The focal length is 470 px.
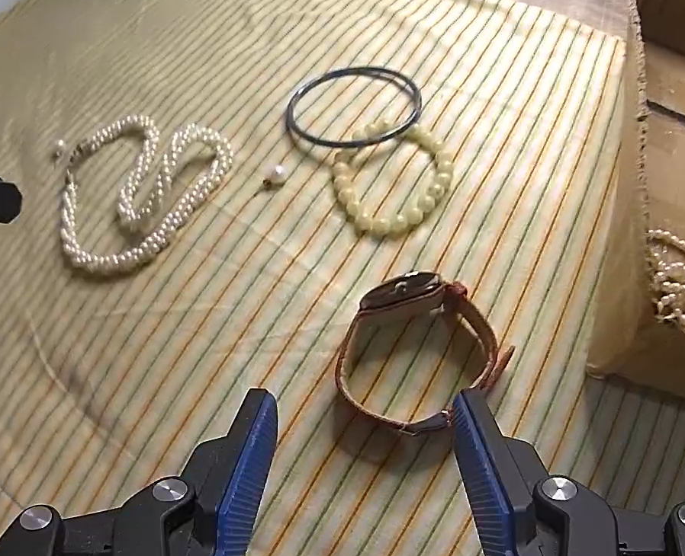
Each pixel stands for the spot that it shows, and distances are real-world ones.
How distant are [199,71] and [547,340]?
253 millimetres

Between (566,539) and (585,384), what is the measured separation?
0.118 meters

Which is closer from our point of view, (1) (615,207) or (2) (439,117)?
(1) (615,207)

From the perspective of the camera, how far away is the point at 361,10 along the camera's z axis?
0.279 m

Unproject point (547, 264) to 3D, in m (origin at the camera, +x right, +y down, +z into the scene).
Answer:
(0.086, -0.006, 0.185)

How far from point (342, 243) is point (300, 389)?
6.5 cm

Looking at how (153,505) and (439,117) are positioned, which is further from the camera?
(439,117)

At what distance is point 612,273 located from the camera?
154mm

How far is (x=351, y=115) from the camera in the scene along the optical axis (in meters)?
0.234

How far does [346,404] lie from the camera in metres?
0.173

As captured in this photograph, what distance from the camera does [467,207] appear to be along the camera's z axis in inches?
7.94

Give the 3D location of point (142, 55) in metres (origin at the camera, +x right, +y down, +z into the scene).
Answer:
(-0.145, -0.159, 0.289)

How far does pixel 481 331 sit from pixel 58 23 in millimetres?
451

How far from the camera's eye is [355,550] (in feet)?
0.487

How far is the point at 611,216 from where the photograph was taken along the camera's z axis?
7.54 inches

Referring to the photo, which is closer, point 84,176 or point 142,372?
point 142,372

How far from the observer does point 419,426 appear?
0.150 m
